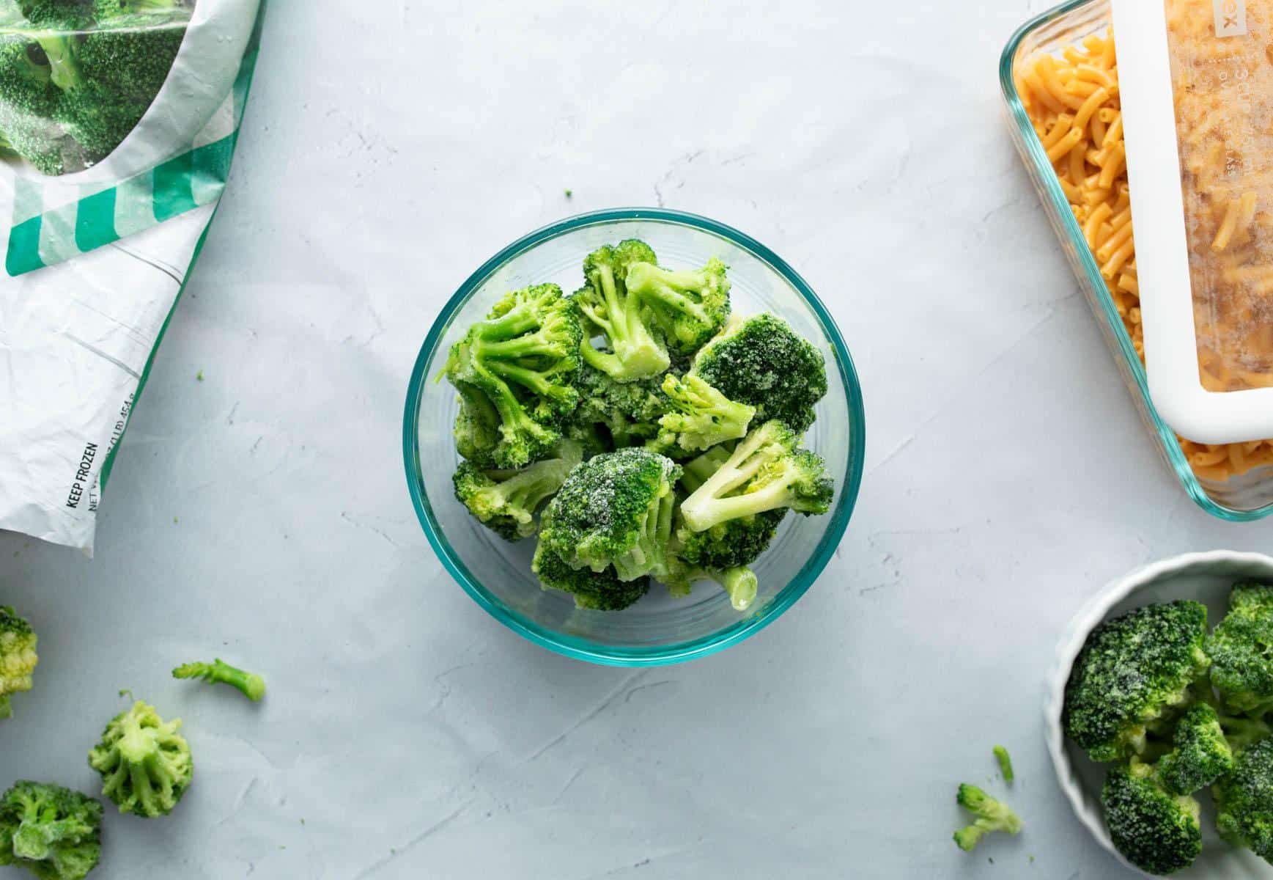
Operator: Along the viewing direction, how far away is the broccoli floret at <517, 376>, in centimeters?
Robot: The broccoli floret at <517, 376> sits about 46.7 centimeters away.
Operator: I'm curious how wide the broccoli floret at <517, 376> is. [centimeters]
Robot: Just about 4.5 centimeters.
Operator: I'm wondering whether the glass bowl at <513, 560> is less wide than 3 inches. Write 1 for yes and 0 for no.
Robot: 0
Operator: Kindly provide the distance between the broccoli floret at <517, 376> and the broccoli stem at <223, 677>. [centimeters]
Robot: Looks like 19.0 centimeters.
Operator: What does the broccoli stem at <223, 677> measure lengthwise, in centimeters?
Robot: 3.6 centimeters end to end.
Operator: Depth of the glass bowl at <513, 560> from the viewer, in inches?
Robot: The glass bowl at <513, 560> sits about 20.5 inches away.
